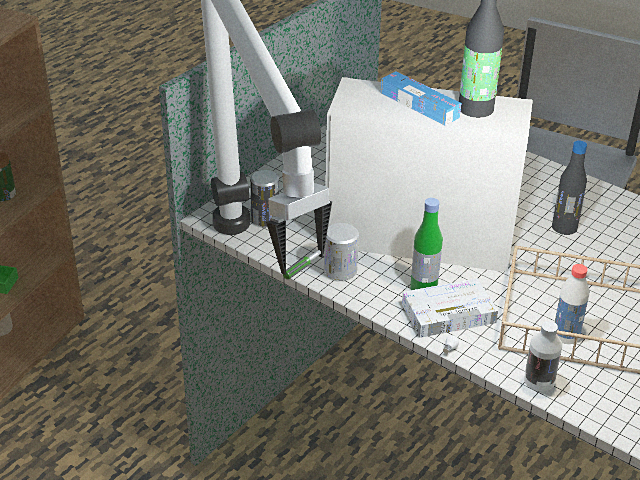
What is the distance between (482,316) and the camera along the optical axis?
7.441 ft

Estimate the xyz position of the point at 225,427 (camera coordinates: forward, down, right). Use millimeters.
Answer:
(3130, 538, -271)

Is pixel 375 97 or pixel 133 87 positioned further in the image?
pixel 133 87

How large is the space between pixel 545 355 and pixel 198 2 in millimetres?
3806

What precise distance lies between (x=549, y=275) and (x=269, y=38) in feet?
2.792

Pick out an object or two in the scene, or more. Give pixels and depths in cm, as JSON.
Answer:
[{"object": "bottle", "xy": [571, 192], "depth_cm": 246.9}, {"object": "can", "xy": [341, 252], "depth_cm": 234.2}]

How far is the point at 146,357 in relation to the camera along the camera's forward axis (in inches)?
134.97

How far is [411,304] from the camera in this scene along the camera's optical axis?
2.282 meters

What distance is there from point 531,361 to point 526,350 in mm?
108

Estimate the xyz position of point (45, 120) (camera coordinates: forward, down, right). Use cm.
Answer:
(310.8, -34.1, -78.3)

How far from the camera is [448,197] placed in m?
2.341

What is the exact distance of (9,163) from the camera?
3.111 meters

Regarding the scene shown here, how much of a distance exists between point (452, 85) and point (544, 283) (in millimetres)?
2554

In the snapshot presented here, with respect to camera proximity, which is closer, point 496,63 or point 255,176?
point 496,63

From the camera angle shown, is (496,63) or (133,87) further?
(133,87)

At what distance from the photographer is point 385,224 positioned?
2.420 meters

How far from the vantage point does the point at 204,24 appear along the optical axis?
2289 mm

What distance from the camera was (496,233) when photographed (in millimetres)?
2371
